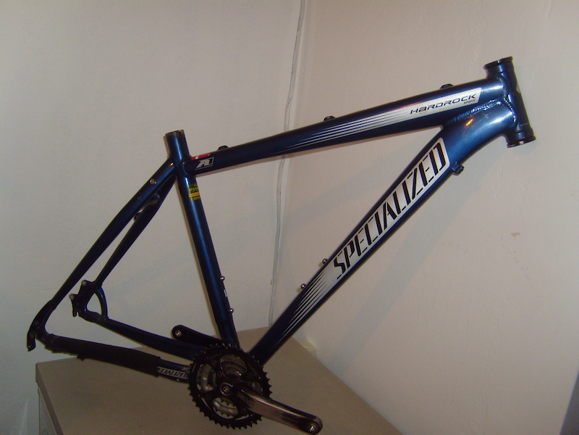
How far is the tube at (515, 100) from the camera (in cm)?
90.5
